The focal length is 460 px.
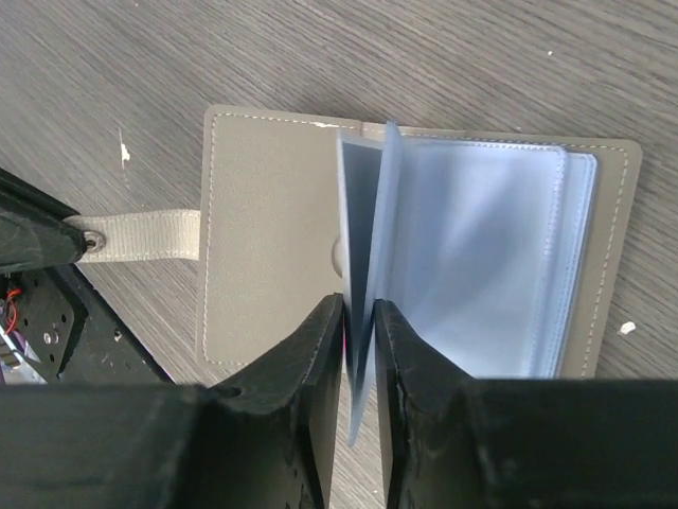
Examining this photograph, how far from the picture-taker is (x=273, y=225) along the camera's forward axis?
0.170 meters

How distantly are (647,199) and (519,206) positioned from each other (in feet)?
0.131

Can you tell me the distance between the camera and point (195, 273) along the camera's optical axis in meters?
0.263

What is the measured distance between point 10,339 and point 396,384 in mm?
413

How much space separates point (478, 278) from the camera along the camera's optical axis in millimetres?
158

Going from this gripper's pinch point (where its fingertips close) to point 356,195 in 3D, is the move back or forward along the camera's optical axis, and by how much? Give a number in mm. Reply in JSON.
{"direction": "back", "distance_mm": 23}

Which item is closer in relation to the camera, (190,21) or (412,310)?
(412,310)

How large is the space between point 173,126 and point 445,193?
0.170 meters

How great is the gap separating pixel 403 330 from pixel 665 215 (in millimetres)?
97

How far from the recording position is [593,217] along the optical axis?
0.490ft

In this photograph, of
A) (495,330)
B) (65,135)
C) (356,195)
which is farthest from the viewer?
(65,135)

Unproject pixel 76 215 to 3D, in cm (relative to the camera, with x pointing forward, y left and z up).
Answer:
(17.9, 10.0, 1.5)

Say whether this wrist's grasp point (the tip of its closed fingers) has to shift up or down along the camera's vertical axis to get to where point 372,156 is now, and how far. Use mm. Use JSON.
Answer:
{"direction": "up", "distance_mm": 46}

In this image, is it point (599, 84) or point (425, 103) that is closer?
point (599, 84)

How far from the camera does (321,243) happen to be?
0.166 meters

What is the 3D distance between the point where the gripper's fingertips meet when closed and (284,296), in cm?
3.5

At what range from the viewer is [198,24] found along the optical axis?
0.236 meters

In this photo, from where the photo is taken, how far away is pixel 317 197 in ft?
0.535

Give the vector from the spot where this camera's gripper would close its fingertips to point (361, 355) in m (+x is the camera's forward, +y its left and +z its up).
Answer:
(-0.017, -0.002, -0.012)

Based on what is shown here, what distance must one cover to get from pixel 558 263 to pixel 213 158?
0.128 meters

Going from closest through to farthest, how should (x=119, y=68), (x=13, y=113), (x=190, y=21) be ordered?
(x=190, y=21), (x=119, y=68), (x=13, y=113)

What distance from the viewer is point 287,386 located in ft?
0.258

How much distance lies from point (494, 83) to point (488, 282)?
72 mm

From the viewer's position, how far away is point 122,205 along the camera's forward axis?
292 mm

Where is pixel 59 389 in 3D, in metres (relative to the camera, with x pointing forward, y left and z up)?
(0.035, 0.021, -0.010)

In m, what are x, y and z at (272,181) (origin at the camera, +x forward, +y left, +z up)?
(0.167, 0.024, 0.026)

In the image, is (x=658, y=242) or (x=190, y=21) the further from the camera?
(x=190, y=21)
